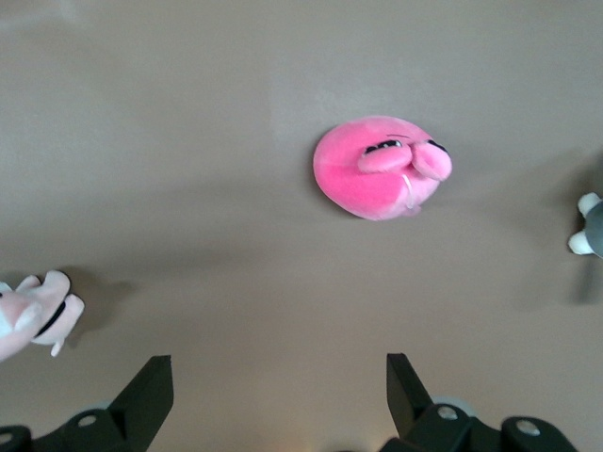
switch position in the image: No switch in view.
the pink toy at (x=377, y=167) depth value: 0.44 metres.
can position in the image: Not in the image.
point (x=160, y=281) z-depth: 0.65 metres.
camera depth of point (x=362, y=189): 0.50 metres.
